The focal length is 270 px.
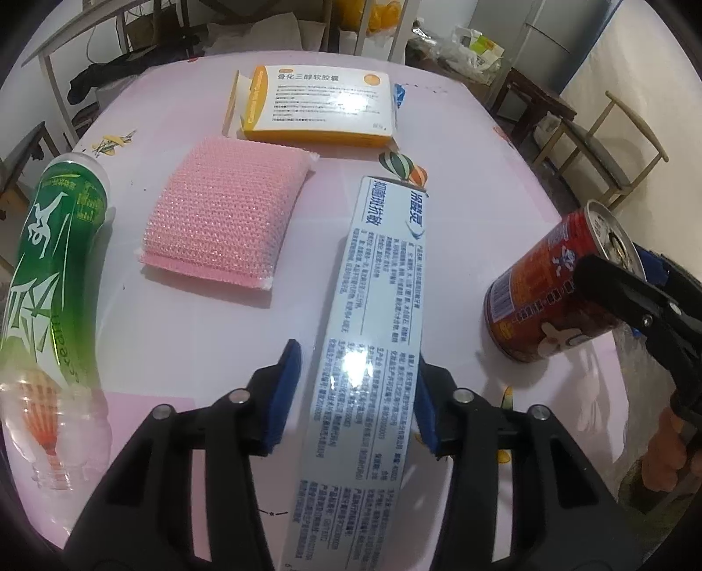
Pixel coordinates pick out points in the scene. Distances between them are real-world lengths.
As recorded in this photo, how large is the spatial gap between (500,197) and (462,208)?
5.8 cm

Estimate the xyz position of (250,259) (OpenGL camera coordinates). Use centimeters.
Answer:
(-4.8, 1.0, -12.1)

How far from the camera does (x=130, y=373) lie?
103 millimetres

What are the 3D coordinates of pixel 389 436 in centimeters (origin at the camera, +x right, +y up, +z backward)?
(1.2, -4.9, -7.5)

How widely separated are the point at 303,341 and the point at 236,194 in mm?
85

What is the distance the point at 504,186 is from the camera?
0.225 meters

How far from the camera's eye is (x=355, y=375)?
8.3cm

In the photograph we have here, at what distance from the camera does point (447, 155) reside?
228mm

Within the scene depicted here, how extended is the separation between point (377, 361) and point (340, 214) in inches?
4.37

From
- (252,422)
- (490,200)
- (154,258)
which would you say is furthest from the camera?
(490,200)

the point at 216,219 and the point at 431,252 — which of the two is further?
the point at 431,252

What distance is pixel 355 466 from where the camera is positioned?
0.068 m

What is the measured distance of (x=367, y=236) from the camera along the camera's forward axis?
0.109 meters

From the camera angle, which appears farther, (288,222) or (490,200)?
(490,200)

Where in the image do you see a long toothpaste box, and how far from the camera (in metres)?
(373,330), 0.091 metres

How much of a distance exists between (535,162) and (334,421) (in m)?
1.388

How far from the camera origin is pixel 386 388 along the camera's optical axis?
0.269ft

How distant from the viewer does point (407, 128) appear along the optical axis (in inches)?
9.39
